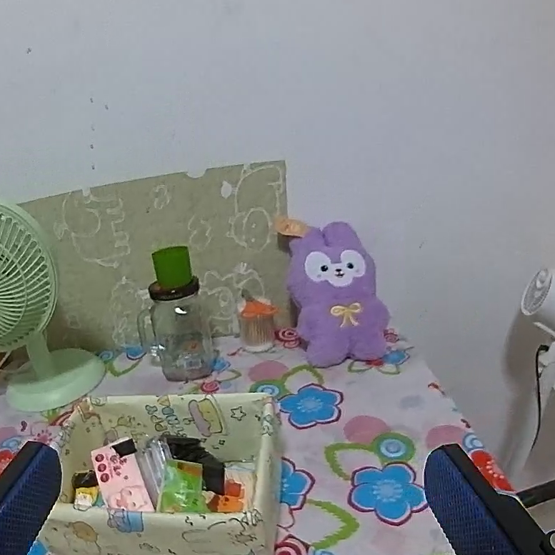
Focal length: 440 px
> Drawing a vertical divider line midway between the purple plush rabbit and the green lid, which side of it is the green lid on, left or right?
left
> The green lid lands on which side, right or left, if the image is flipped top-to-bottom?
left
